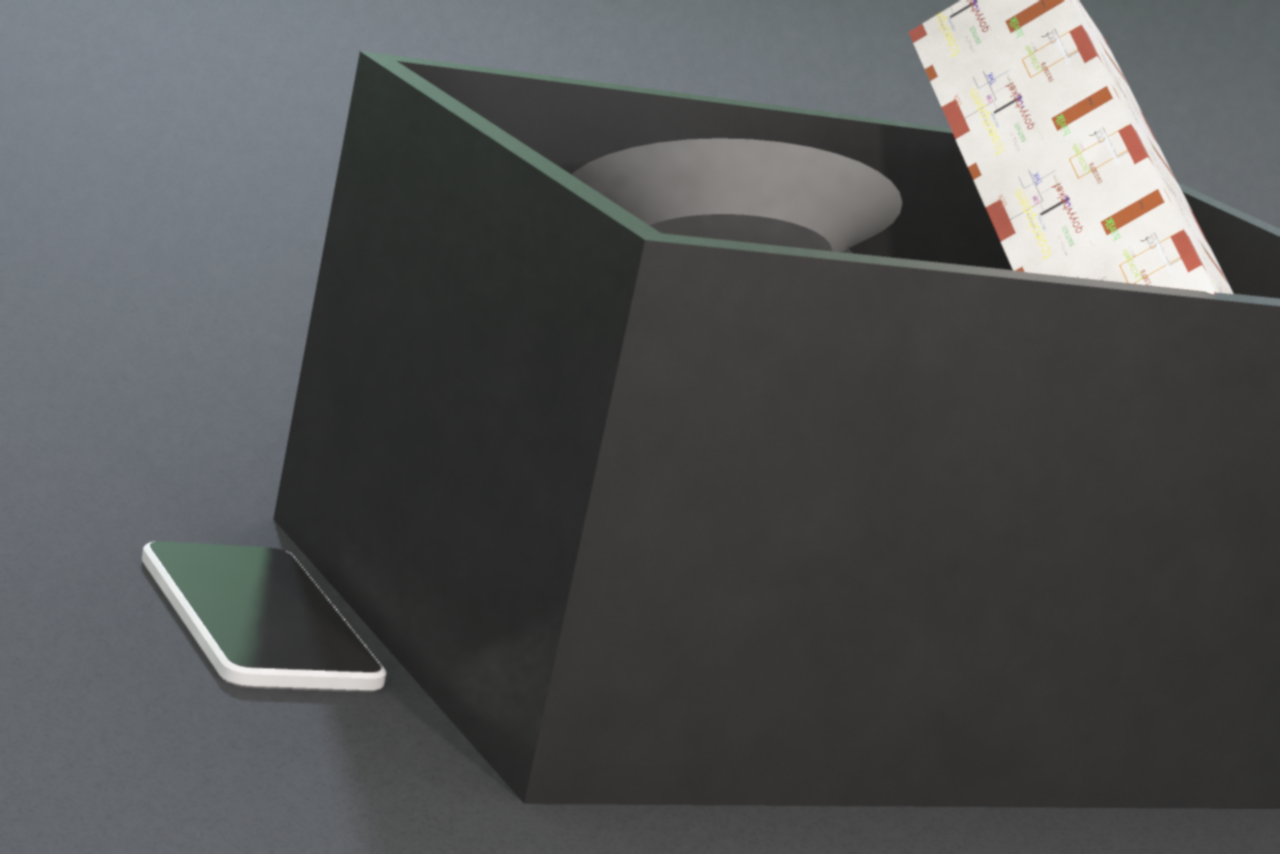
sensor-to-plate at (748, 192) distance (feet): 4
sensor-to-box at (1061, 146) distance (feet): 4
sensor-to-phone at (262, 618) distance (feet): 4
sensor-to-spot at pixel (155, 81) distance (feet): 8
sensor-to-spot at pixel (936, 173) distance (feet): 5
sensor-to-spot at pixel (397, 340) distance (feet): 4
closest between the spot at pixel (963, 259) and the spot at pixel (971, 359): spot at pixel (971, 359)
